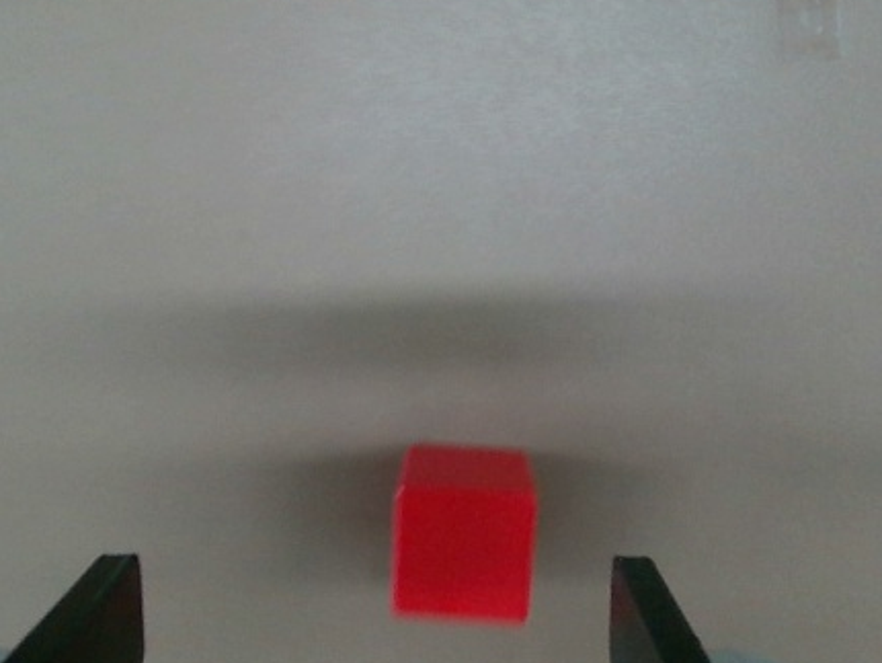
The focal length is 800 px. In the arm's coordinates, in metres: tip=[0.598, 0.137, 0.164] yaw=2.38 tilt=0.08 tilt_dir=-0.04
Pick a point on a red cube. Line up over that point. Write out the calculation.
Red cube: pixel (462, 532)
Spot straight below the gripper: (429, 368)
Error right in the image ~ 0.015 m
Error up in the image ~ -0.043 m
Image right, in the arm's axes = (cos(yaw), sin(yaw)) = (cos(2.38), sin(2.38)) = (-0.724, 0.690)
Image up, in the arm's axes = (-sin(yaw), cos(yaw)) = (-0.690, -0.724)
Move = error right * image right + error up * image up = 0.015 * (-0.724, 0.690) + (-0.043) * (-0.690, -0.724) = (0.019, 0.041) m
Goal = tip + move = (0.598, 0.137) + (0.019, 0.041) = (0.617, 0.178) m
Distance to move = sqrt(0.019**2 + 0.041**2) = 0.045 m
Lined up to begin with (within 0.02 m)? 0.045 >= 0.02, so no
